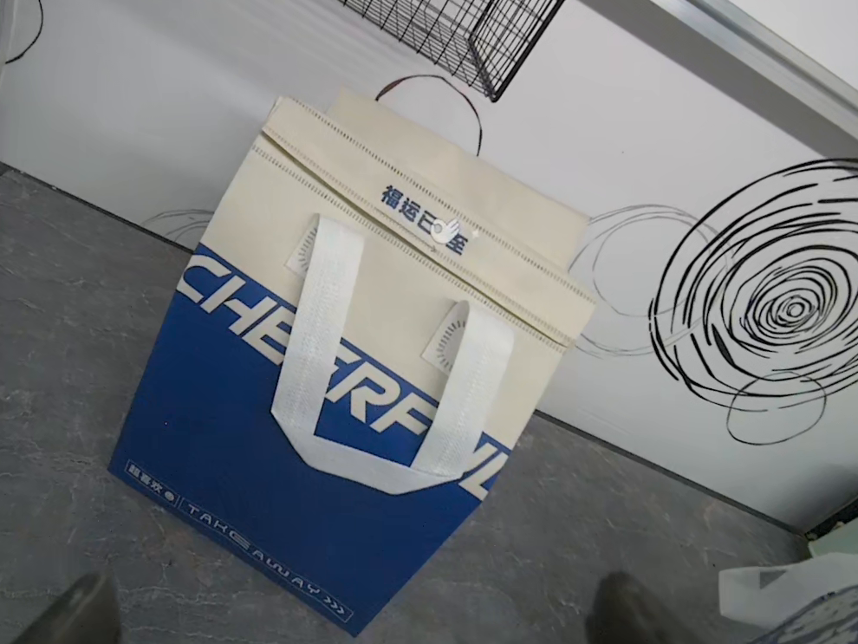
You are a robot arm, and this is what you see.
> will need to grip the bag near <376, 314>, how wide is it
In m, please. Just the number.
0.192
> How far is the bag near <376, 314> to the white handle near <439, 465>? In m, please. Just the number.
0.081
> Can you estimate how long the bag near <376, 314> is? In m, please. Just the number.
0.294
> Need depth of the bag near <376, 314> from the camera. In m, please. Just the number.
0.302
